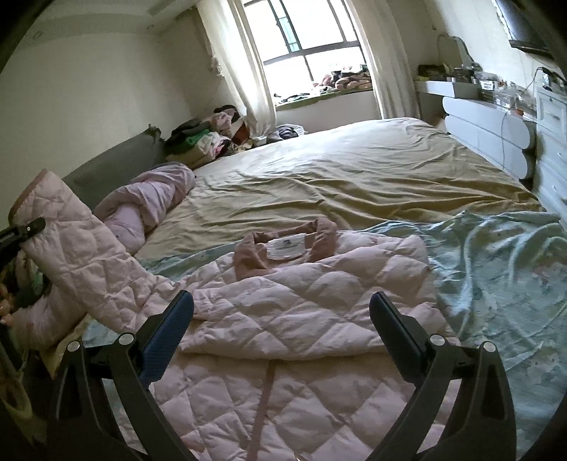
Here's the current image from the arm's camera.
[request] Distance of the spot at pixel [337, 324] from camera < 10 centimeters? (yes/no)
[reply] no
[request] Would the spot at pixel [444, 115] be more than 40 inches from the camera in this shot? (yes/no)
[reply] yes
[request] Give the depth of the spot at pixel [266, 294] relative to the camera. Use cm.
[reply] 34.7 centimeters
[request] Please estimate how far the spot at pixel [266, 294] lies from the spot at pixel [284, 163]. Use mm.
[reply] 823 millimeters
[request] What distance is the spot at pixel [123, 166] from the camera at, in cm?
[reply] 139.7 centimeters
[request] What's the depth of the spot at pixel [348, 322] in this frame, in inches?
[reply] 10.7 inches
